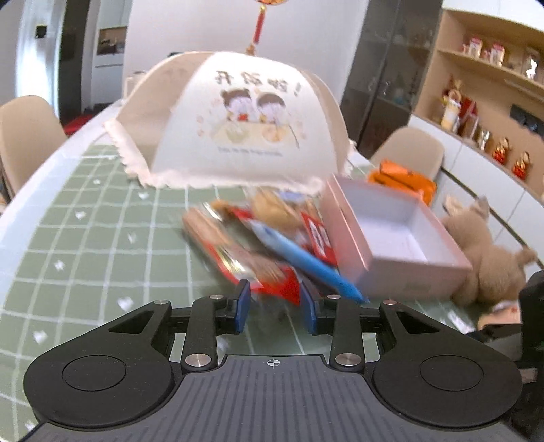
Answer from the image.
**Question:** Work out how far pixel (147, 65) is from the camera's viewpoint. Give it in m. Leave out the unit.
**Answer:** 1.45

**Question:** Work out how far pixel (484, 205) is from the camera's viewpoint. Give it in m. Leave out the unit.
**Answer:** 0.38

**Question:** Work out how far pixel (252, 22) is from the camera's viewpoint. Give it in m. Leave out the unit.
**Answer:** 1.45

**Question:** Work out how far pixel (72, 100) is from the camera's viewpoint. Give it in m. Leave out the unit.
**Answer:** 2.45

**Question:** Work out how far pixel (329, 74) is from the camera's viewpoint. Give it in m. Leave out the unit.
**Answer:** 1.86

